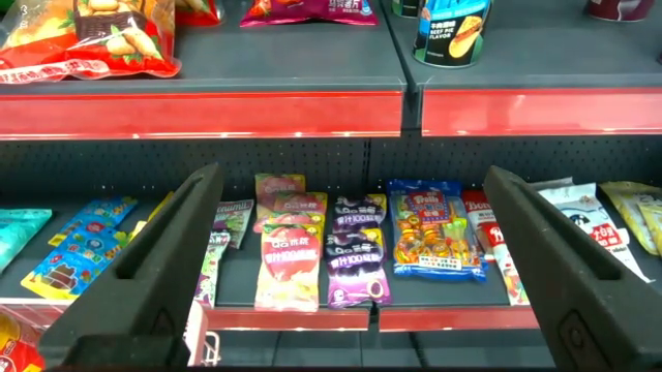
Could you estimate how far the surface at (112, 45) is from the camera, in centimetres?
Around 30.2cm.

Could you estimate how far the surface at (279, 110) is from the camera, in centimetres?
Around 29.5cm.

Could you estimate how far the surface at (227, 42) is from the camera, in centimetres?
Around 37.6cm.

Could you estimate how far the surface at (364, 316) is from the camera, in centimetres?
Around 58.3cm.

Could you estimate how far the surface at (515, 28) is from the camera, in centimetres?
Around 38.3cm.

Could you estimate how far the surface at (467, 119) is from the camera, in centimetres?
Around 29.1cm.

